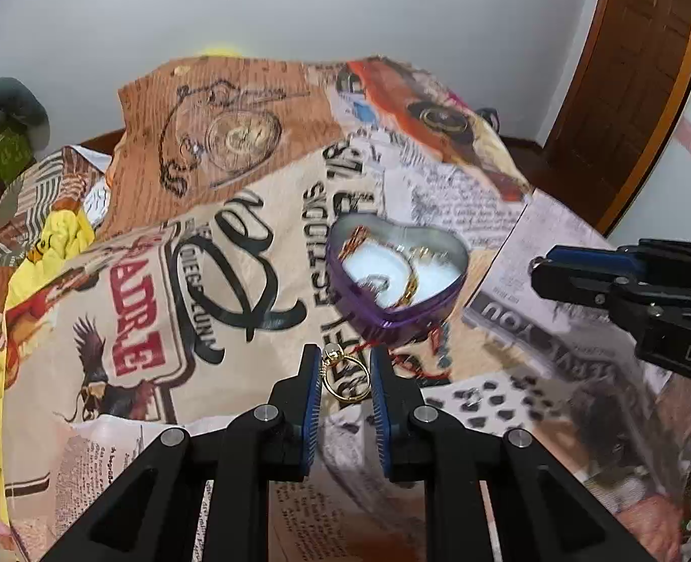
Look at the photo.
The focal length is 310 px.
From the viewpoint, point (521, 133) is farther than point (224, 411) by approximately 159.5 cm.
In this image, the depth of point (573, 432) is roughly 13.6 cm.
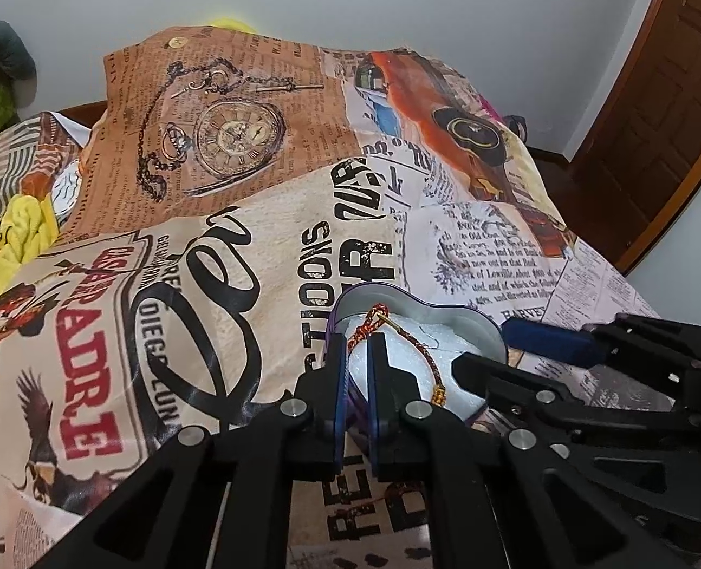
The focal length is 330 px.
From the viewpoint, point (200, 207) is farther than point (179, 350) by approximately 17.9 cm.
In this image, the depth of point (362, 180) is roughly 30.5 cm.
